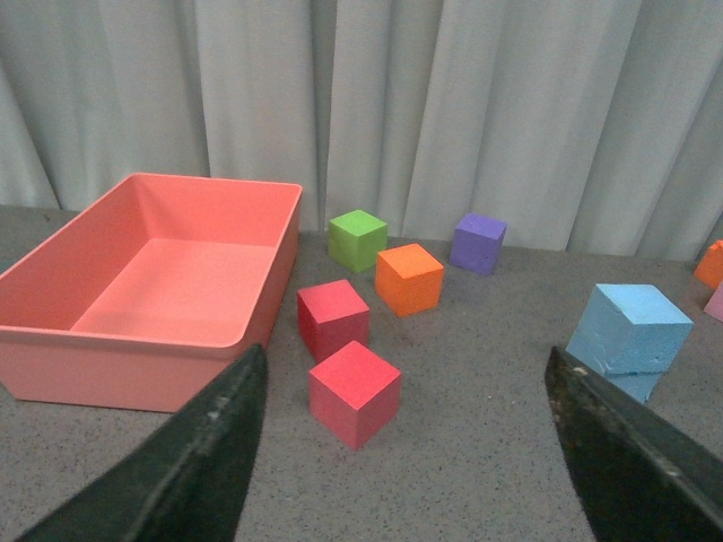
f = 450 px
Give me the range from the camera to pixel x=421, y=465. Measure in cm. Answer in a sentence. From the viewpoint of this photo, pixel x=421, y=465 is 38.7 centimeters away.
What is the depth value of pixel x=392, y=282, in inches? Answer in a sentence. Seen from the camera, pixel x=392, y=282 lies at a depth of 21.4 inches.
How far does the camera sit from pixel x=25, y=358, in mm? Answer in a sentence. The camera is separated from pixel x=25, y=358 by 375 millimeters.
